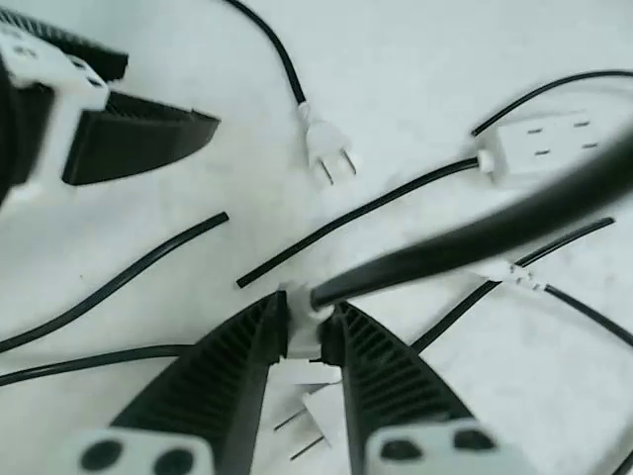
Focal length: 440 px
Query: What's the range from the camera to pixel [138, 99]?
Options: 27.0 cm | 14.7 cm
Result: 14.7 cm
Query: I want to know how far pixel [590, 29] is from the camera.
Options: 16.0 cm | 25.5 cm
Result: 25.5 cm
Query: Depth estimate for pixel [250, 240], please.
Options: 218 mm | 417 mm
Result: 218 mm
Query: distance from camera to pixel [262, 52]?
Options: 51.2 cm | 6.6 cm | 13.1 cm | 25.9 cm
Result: 25.9 cm
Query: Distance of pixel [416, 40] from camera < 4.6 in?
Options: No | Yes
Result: No
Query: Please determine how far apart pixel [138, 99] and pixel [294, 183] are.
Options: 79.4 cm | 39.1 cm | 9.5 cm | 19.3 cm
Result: 9.5 cm
